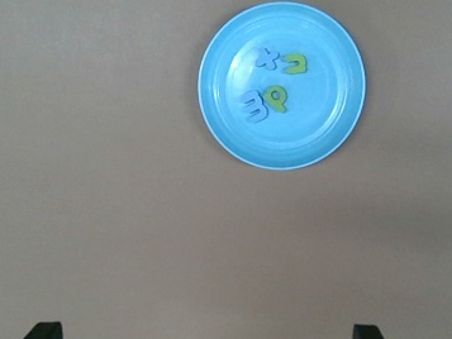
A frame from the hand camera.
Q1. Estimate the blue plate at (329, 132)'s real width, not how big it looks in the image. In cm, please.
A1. Just about 19.9 cm.

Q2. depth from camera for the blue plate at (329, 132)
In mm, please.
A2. Approximately 602 mm.

